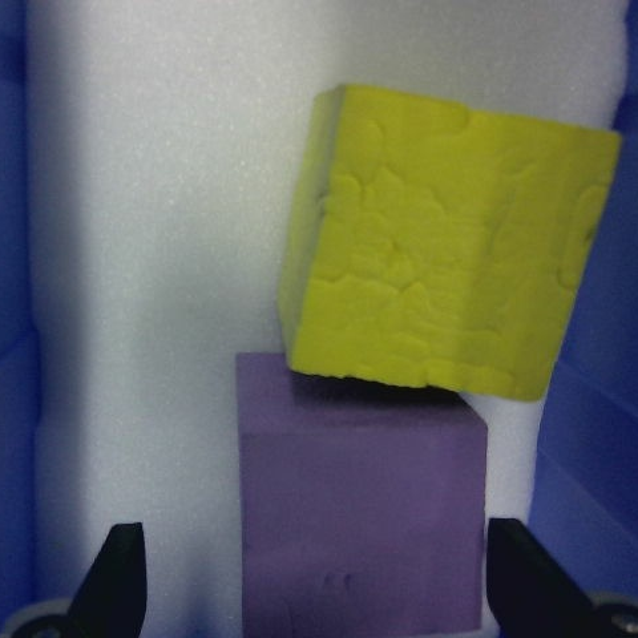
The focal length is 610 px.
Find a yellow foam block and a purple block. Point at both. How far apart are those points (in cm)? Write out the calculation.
Yellow foam block: pixel (444, 218), depth ≈ 12.9 cm
Purple block: pixel (362, 475), depth ≈ 14.4 cm
Gap in the image plane ≈ 5.9 cm
Depth gap = 14.4 − 12.9 = 1.5 cm
Distance = √(gap in the image plane² + depth gap²) = √(5.9² + 1.5²) = 6.1 cm
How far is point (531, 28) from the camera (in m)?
0.175
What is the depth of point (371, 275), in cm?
13.1
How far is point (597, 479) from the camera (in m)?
0.180
